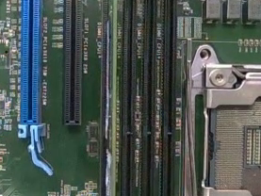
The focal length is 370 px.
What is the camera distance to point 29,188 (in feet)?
0.60

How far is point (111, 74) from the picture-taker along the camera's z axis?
0.18 meters

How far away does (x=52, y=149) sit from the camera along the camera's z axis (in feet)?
0.61

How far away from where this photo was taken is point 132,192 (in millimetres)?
187

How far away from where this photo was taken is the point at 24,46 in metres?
0.18

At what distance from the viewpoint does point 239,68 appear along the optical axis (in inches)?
7.66

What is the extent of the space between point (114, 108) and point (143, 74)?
0.075 ft

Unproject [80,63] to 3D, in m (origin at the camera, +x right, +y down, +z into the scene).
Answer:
(-0.025, -0.017, 0.187)

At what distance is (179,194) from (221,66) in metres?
0.07

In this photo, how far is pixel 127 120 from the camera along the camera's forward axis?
188 millimetres

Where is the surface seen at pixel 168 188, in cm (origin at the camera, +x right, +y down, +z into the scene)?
(1.9, 4.6, 19.0)

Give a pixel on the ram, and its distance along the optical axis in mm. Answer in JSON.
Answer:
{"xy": [111, 111], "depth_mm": 185}

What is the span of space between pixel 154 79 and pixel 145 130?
0.086 ft

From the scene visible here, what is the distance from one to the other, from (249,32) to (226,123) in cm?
4.9

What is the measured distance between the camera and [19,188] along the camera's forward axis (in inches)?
7.18
